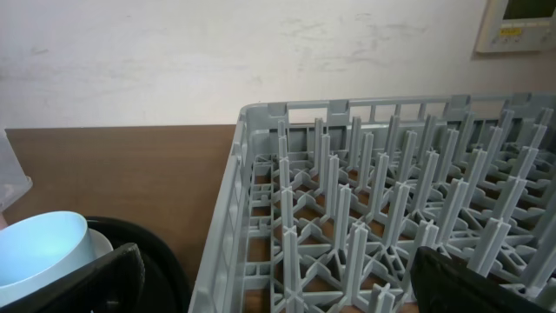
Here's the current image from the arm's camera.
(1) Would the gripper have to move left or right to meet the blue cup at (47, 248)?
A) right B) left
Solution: B
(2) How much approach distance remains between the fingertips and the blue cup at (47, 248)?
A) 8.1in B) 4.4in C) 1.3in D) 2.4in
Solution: B
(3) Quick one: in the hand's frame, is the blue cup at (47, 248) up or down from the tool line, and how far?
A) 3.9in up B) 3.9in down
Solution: B
